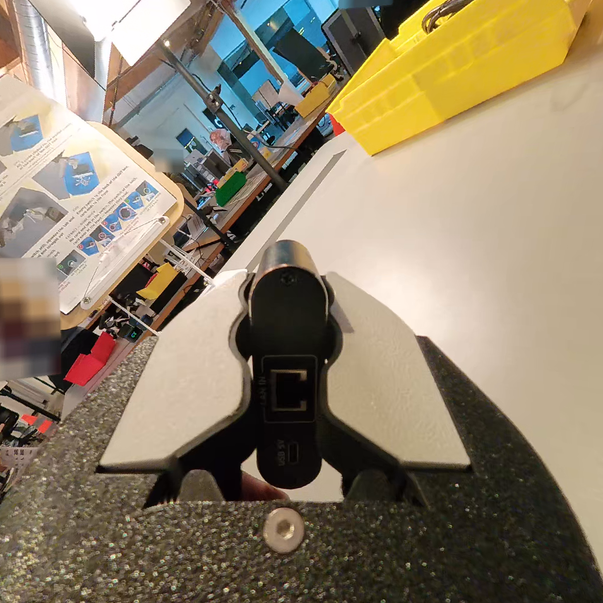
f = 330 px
> Tell which is farther away: the point at (426, 244) or the point at (221, 548). Use a full sentence.
Of the point at (426, 244) and the point at (221, 548), the more remote from the camera is the point at (426, 244).
> Tell which is farther away: the point at (577, 360) or the point at (440, 210). Use a full sentence.
Of the point at (577, 360) and the point at (440, 210), the more remote from the camera is the point at (440, 210).
> Tell which is farther away: the point at (123, 387) or the point at (76, 207). Use a full sentence.
Of the point at (123, 387) and the point at (76, 207), the more remote from the camera is the point at (76, 207).
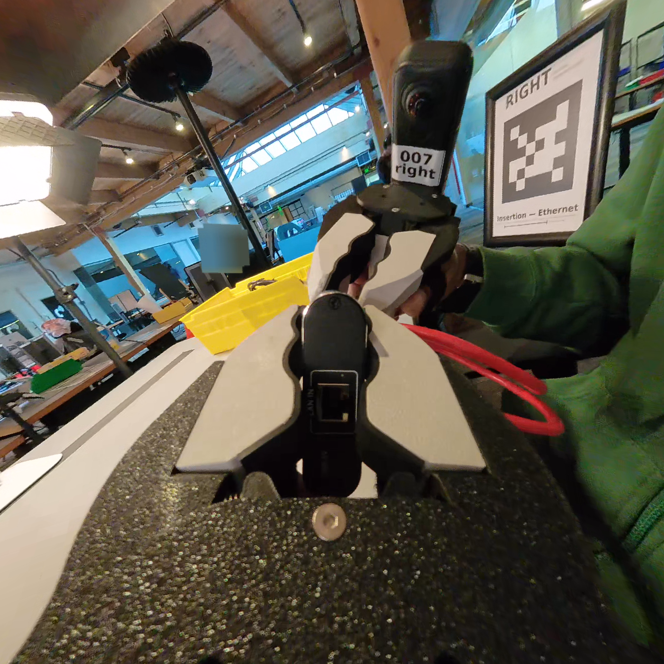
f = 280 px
> Tell which is farther away: the point at (222, 99) or the point at (511, 289). Use a full sentence.
Of the point at (222, 99) and the point at (511, 289), the more remote from the camera is the point at (222, 99).
> Tell which is farther away: the point at (650, 312) or the point at (343, 357). Use a full sentence.
Of the point at (650, 312) and the point at (343, 357), the more remote from the camera is the point at (650, 312).
> Tell which is farther away: the point at (188, 585) or the point at (21, 116). Use a full sentence.
Of the point at (188, 585) and the point at (21, 116), the more remote from the camera is the point at (21, 116).
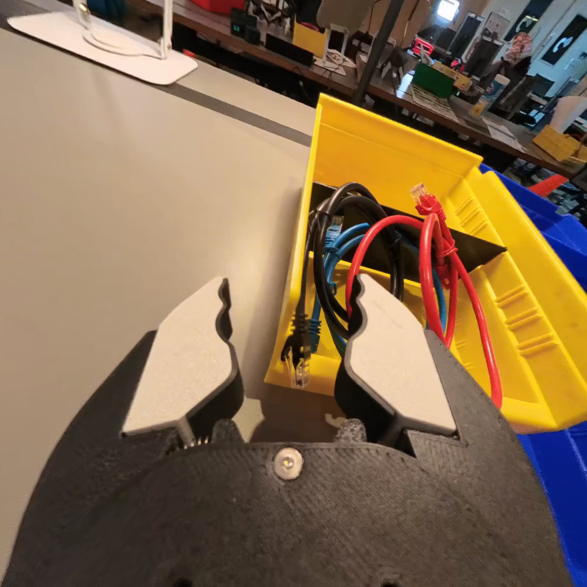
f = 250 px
> Tell which is farther away: the point at (526, 263) or the point at (276, 1). Use a full sentence.
Of the point at (526, 263) and the point at (276, 1), the more remote from the camera is the point at (276, 1).
> Tell which is farther away: the point at (444, 45) or the point at (209, 325). Use a full sentence.
Of the point at (444, 45) and the point at (209, 325), the more remote from the camera is the point at (444, 45).
> Tell which is farther away: the point at (306, 401) or the point at (577, 41). Use a full sentence.
Of the point at (306, 401) and the point at (577, 41), the more remote from the camera is the point at (577, 41).
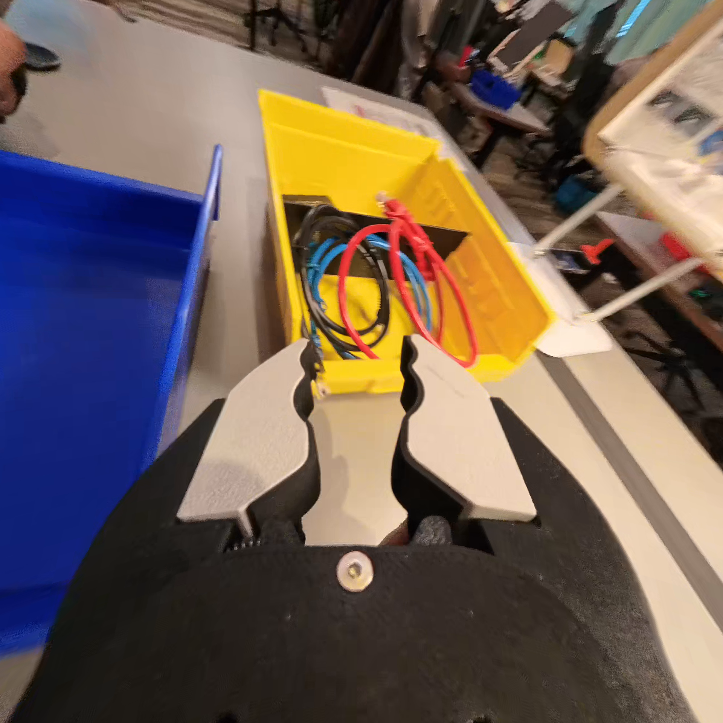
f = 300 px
> Tell which is farther away: the point at (633, 543) or the point at (84, 474). Use a full sentence.
Of the point at (633, 543) and the point at (84, 474), the more remote from the camera is the point at (633, 543).
> Tell which is farther away: the point at (533, 140) or the point at (205, 600). Use a full sentence.
Of the point at (533, 140) and the point at (205, 600), the more remote from the camera is the point at (533, 140).
> Tell which is farther away: the point at (327, 384) or the point at (373, 241). Use a full sentence.
Of the point at (327, 384) and the point at (373, 241), the more remote from the camera is the point at (373, 241).
